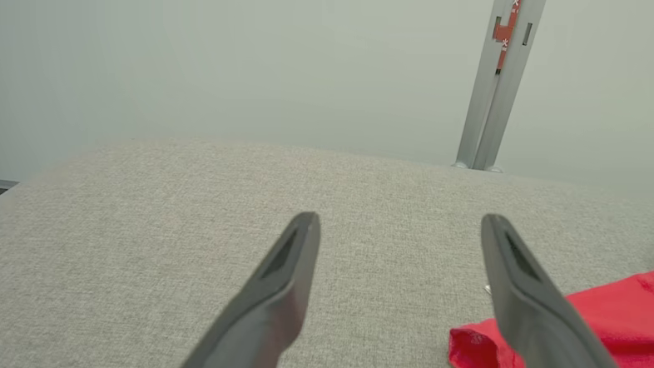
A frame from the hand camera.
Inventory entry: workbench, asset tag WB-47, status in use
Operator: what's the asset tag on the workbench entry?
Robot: The workbench's asset tag is WB-47.
Operator: The spot at (43, 19): how much farther than the spot at (292, 203)? No need to be exact. Use a full sentence.
Robot: With the spot at (292, 203) set to zero depth, the spot at (43, 19) sits at 15 inches.
Operator: What is the distance between the spot at (43, 19) and the pale wall seen at (189, 27), measured point to point? No need to be exact. Use a full sentence.
Robot: The spot at (43, 19) and the pale wall seen at (189, 27) are 10 inches apart.
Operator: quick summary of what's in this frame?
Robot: A gripper over a speckled grey surface with a red cloth at the lower right, and a pale wall and metal post behind.
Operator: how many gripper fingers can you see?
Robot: Two gripper fingers are visible.
Operator: What's the camera's distance to the pale wall seen at (189, 27)? No need to be exact. Use a full sentence.
Robot: The estimated depth of the pale wall seen at (189, 27) from the camera is 28 inches.
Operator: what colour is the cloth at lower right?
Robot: Bright red
